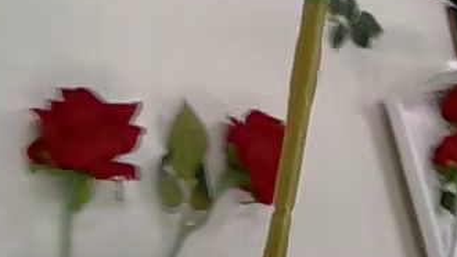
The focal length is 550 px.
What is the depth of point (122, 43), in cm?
52.1
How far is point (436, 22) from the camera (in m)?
1.066
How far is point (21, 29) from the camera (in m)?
0.452
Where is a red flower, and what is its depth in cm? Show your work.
Position in the image: (83, 130)
Edge pixels: (41, 125), (138, 142)
Span in pixels = sqrt((138 - 41)**2 + (142 - 125)**2) = 98 px
Actual span ~ 7.4 cm
Depth = focal length * actual span / span in pixels = 550 * 7.4 / 98 = 41.5 cm
